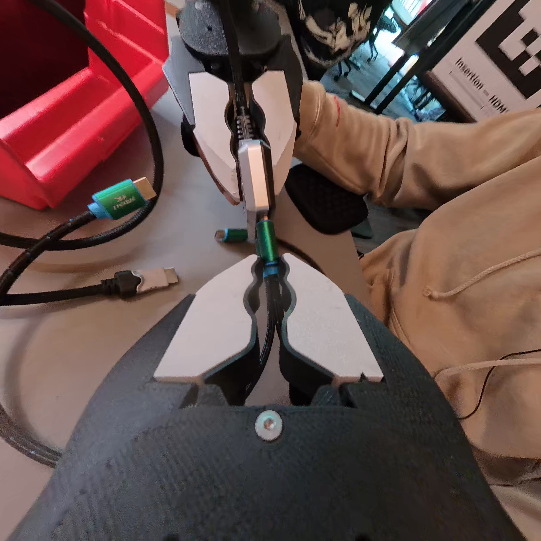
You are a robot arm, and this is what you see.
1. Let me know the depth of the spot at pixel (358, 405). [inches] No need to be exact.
approximately 2 in
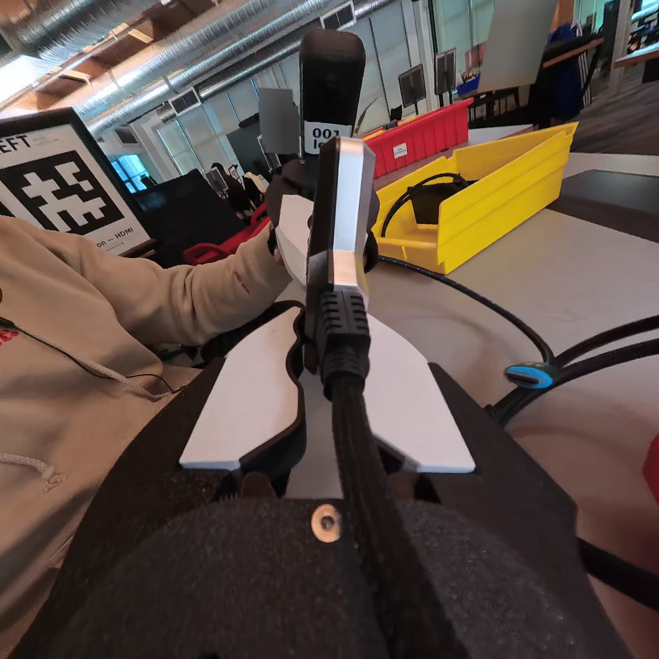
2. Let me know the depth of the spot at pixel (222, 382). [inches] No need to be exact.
approximately 3 in
